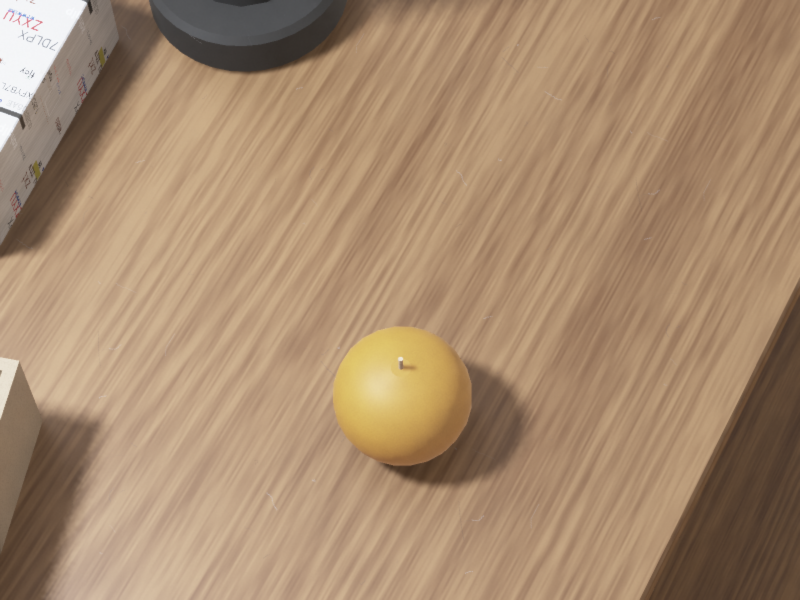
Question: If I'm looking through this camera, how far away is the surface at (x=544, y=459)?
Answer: About 4 feet

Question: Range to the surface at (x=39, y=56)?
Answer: About 4 feet

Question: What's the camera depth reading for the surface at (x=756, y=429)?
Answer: About 7 feet

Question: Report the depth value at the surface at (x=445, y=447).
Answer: About 4 feet

